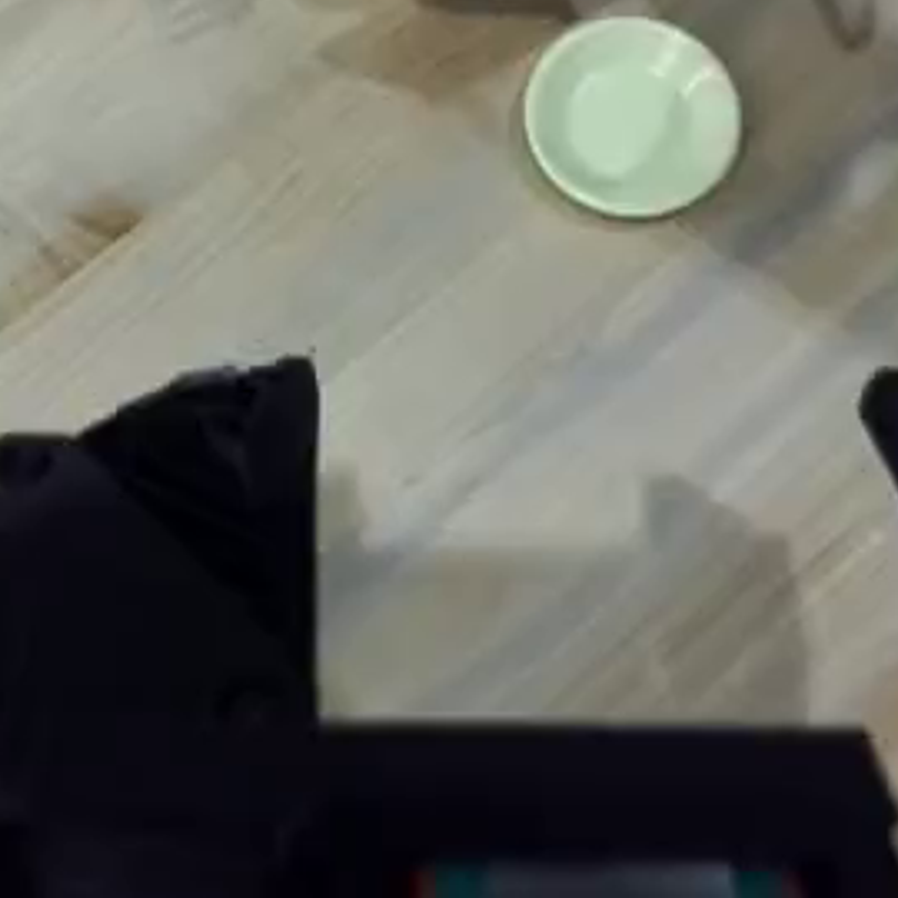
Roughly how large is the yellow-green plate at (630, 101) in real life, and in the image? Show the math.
Actual size ≈ 8.0 cm
Edge pixels: (523, 118), (740, 118)
Size in the image = 740 − 523 = 217 px
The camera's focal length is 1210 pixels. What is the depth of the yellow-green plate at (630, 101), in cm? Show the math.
Depth = focal length × actual size / size in the image = 1210 × 8.0 / 217 = 44.6 cm
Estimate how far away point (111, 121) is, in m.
0.467
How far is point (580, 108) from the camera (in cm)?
45.9
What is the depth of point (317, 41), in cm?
47.3
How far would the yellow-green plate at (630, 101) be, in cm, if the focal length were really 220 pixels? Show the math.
Depth = focal length × actual size / size in the image = 220 × 8.0 / 217 = 8.1 cm
